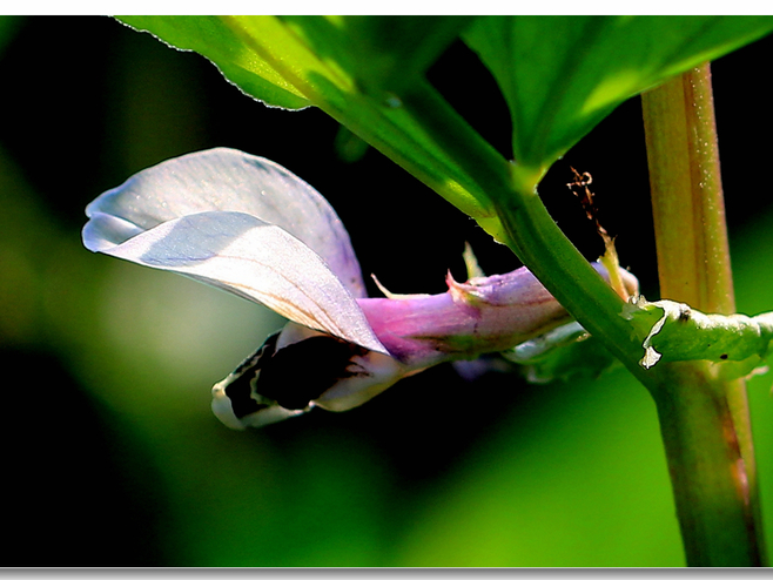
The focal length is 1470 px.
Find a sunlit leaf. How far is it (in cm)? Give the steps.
Position in the image: (343, 80)
Edges: (118, 17), (505, 164)
Apparent span = sqrt((505 - 118)^2 + (164 - 17)^2) = 414 px
True span: about 1.9 cm
Depth = focal length * true span / apparent span = 1470 * 1.9 / 414 = 6.7 cm
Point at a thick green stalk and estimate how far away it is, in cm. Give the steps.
Position in the image: (708, 289)
Edges: (677, 78), (723, 564)
Apparent span = sqrt((723 - 677)^2 + (564 - 78)^2) = 488 px
True span: about 2.5 cm
Depth = focal length * true span / apparent span = 1470 * 2.5 / 488 = 7.5 cm
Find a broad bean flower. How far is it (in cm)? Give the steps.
Position in the image: (304, 284)
Edges: (88, 204), (516, 345)
Apparent span = sqrt((516 - 88)^2 + (345 - 204)^2) = 451 px
True span: about 2.4 cm
Depth = focal length * true span / apparent span = 1470 * 2.4 / 451 = 7.8 cm
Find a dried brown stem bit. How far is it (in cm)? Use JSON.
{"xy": [592, 216], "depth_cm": 8.0}
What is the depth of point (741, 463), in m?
0.075
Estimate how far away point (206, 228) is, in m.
0.071
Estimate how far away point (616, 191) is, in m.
0.118
